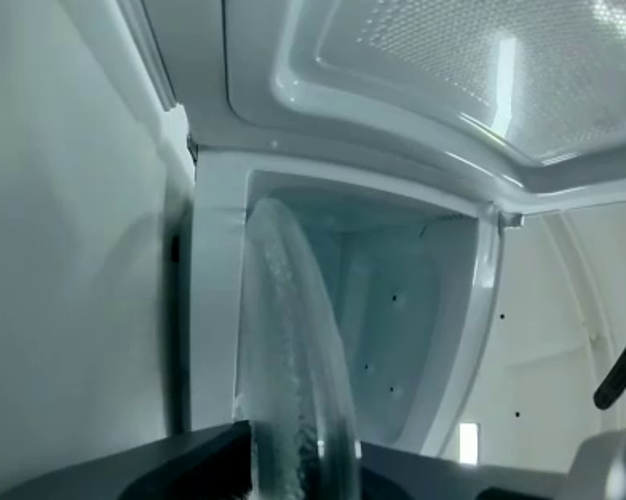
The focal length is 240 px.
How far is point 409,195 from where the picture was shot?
155mm

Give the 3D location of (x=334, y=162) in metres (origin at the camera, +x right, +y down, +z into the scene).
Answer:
(0.012, -0.048, 0.134)

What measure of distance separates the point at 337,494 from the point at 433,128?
14.5 cm

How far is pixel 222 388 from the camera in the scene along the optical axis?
0.118 m

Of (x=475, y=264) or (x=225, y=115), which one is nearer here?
(x=225, y=115)

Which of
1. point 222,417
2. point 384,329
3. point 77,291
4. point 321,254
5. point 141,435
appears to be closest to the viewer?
point 77,291

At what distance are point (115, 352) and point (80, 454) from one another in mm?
43

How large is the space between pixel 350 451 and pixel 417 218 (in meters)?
0.211

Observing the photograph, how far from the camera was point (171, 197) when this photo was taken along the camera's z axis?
139mm

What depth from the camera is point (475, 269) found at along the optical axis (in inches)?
7.10

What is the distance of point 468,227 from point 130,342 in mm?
240

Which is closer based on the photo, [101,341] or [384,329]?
[101,341]

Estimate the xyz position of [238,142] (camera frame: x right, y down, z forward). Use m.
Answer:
(-0.034, -0.053, 0.113)

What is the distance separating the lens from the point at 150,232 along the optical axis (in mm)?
110

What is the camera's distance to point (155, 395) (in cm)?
10.7

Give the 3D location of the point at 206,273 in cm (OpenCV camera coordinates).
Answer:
(-5.6, 1.2, 12.0)

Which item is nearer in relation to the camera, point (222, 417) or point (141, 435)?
point (141, 435)

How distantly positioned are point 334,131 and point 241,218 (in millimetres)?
62

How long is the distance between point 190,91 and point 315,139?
56mm

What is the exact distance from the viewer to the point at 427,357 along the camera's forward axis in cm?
20.9

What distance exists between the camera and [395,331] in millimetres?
285

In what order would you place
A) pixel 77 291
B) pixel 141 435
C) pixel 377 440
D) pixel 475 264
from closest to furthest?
pixel 77 291 → pixel 141 435 → pixel 475 264 → pixel 377 440

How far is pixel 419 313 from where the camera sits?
24.5cm
